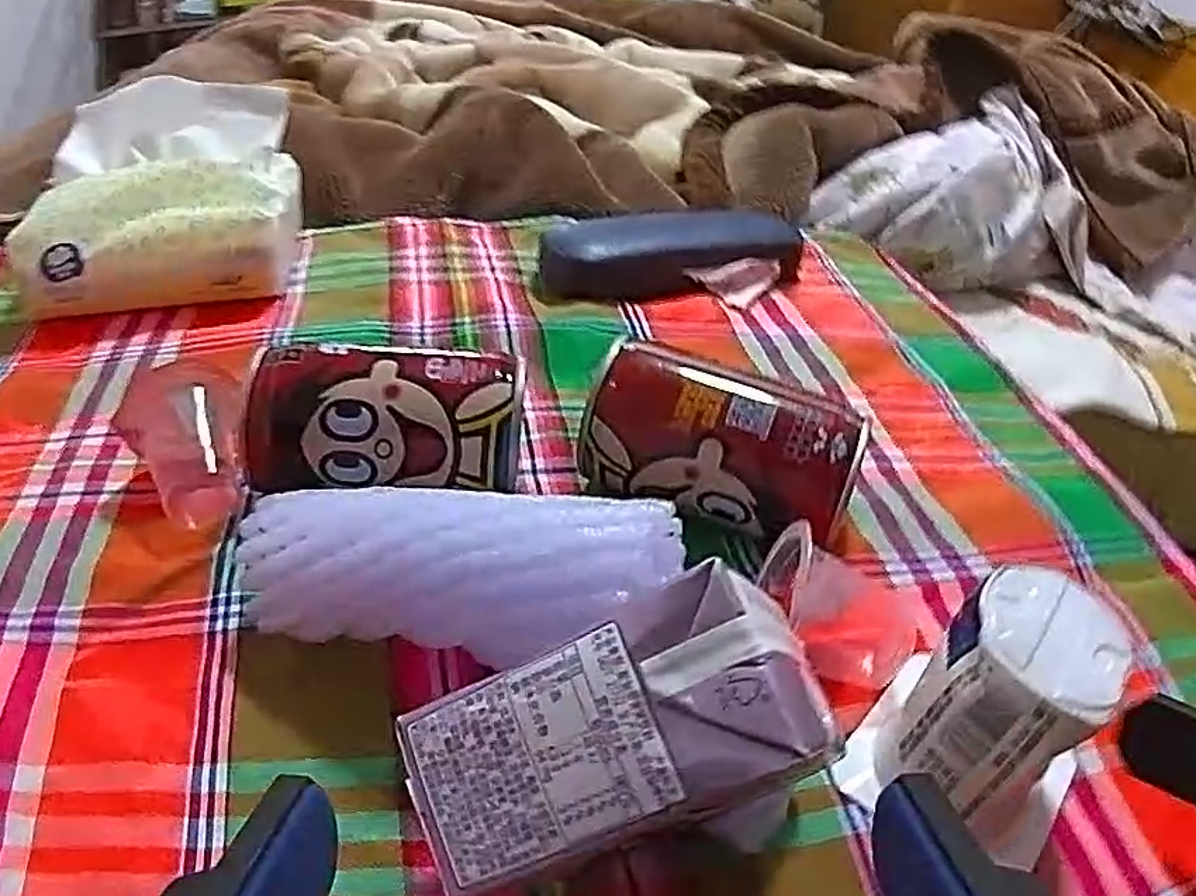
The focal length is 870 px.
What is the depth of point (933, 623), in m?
0.256
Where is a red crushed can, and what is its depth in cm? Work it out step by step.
Pixel: (749, 453)
Edge pixels: (587, 408), (853, 481)
Span in pixels = sqrt((853 - 587)^2 + (481 - 408)^2) = 276 px
Actual span: about 8.3 cm
Depth = focal length * actual span / span in pixels = 870 * 8.3 / 276 = 26.2 cm
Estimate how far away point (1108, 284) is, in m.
0.844
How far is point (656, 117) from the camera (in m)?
0.780
